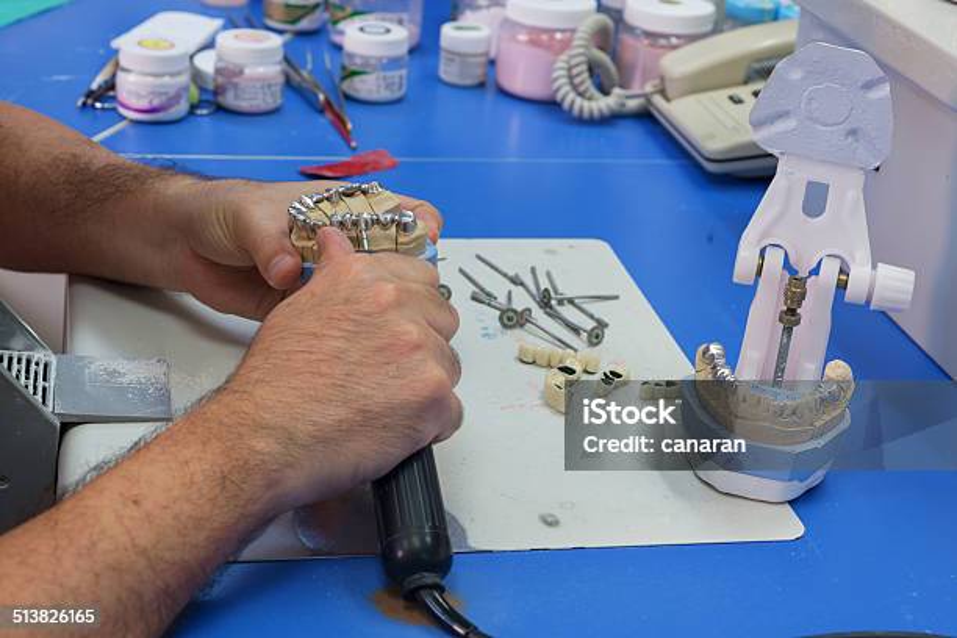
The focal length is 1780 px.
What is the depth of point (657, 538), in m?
0.782
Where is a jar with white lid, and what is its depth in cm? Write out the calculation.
Position in the image: (152, 80)
Opposite edges: (152, 38), (154, 121)
Span in the image = √((154 - 152)² + (121 - 38)²) = 83 px
Actual span ≈ 5.1 cm
Depth = focal length × actual span / span in the image = 1780 × 5.1 / 83 = 109.4 cm
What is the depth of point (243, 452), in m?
0.738
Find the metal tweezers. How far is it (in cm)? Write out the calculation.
Position in the image: (315, 93)
Opposite edges: (247, 14), (357, 147)
Span in the image = √((357 - 247)² + (147 - 14)²) = 173 px
Actual span ≈ 11.3 cm
Depth = focal length × actual span / span in the image = 1780 × 11.3 / 173 = 116.3 cm
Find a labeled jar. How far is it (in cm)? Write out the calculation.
Position in the image: (249, 71)
Opposite edges: (246, 28), (254, 113)
Span in the image = √((254 - 246)² + (113 - 28)²) = 85 px
Actual span ≈ 5.4 cm
Depth = focal length × actual span / span in the image = 1780 × 5.4 / 85 = 113.1 cm
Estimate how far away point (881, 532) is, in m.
0.801
